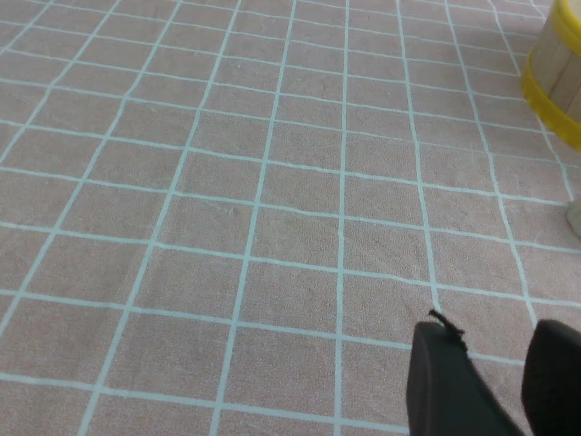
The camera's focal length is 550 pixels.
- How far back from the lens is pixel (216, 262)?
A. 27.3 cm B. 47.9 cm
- A. 27.3 cm
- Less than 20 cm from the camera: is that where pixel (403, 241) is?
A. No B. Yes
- A. No
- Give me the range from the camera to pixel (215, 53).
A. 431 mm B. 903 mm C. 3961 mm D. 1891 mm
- A. 431 mm
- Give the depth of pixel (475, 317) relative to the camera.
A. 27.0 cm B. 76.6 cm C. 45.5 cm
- A. 27.0 cm
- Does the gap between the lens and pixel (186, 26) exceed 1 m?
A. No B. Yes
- A. No
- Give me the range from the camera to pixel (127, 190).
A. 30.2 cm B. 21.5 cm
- A. 30.2 cm
